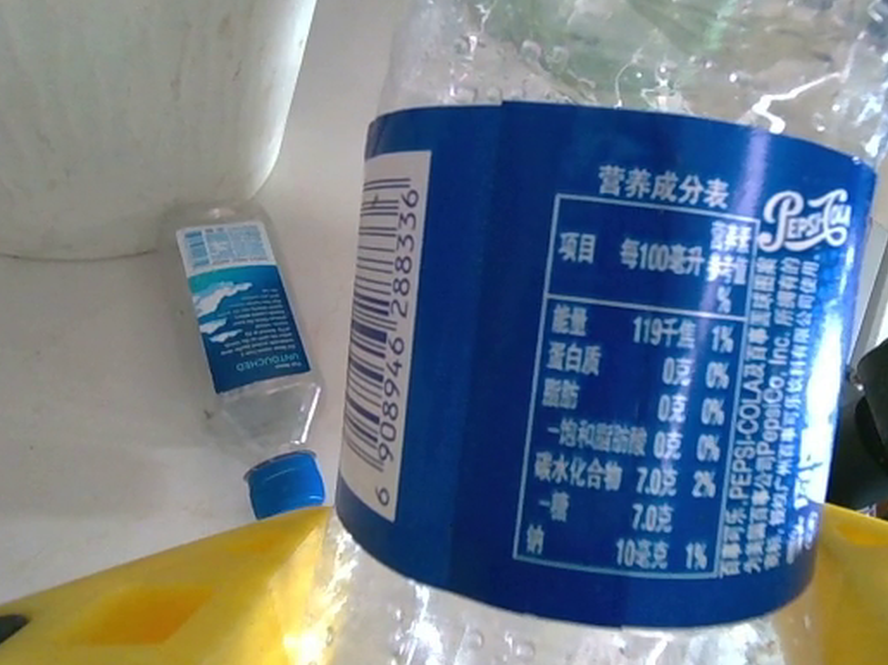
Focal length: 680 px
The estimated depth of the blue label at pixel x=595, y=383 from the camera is 6.0cm.
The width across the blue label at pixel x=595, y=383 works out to 5.2cm.
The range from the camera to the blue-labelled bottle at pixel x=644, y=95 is 6.9cm.
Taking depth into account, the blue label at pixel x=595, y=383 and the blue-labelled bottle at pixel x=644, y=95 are 3.0cm apart.
